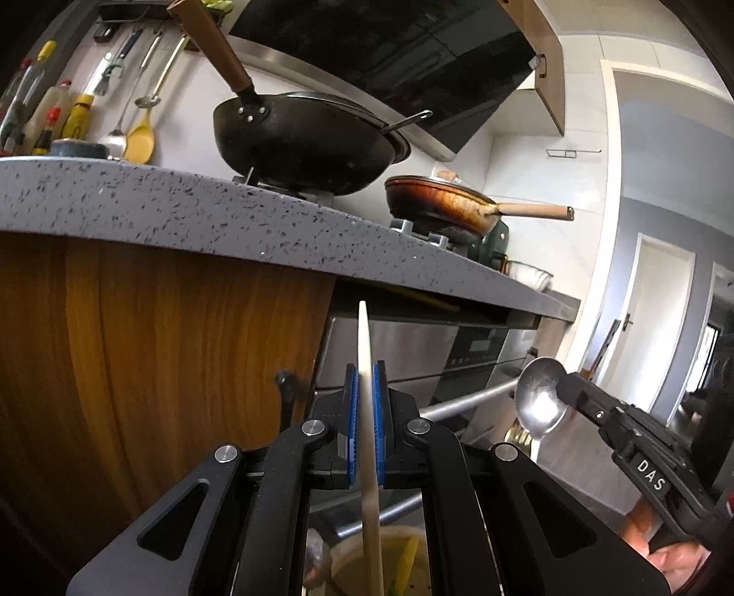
additional distance point (484, 353) beyond point (560, 507)	41 centimeters
additional distance point (394, 313) beyond point (292, 350)	8 centimeters
additional distance point (326, 325) beyond point (183, 512)	20 centimeters
point (326, 325) to point (394, 313) straight line	9 centimeters
depth of point (195, 415)	19 centimeters
